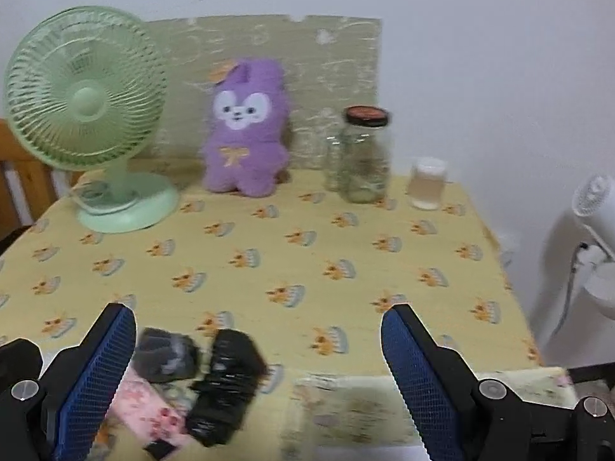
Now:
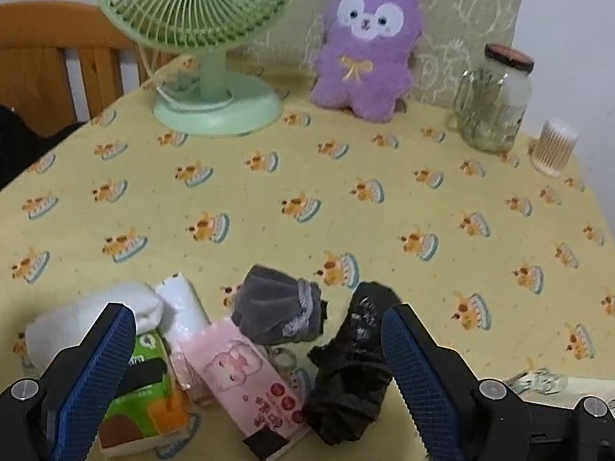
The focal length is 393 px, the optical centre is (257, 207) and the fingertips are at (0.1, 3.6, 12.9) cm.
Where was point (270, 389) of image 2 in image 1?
[159, 412]
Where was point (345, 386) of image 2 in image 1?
[213, 405]
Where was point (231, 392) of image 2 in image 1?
[132, 416]
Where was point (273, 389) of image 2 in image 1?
[162, 412]
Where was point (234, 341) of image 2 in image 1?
[134, 382]
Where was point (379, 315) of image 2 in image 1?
[231, 351]
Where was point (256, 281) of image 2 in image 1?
[145, 338]
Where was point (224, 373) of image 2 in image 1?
[127, 403]
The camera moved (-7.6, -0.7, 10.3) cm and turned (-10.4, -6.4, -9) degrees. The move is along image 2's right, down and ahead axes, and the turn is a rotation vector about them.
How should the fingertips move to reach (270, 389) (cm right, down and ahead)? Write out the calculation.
In image 1: (159, 412)
Lens distortion: too large to triangulate
Depth ≈ 21.6 cm
Right of the camera ≈ 0.8 cm
Down from the camera ≈ 10.9 cm
From the fingertips = (right, down, depth) − fingertips = (0.8, 10.9, 21.6) − (0.1, 3.6, 12.9) = (0.7, 7.3, 8.7) cm
Between the fingers? no
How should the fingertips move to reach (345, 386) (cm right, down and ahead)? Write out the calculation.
In image 1: (213, 405)
Lens distortion: too large to triangulate
Depth ≈ 20.5 cm
Right of the camera ≈ 5.1 cm
Down from the camera ≈ 10.3 cm
From the fingertips = (right, down, depth) − fingertips = (5.1, 10.3, 20.5) − (0.1, 3.6, 12.9) = (5.0, 6.7, 7.6) cm
Between the fingers? no
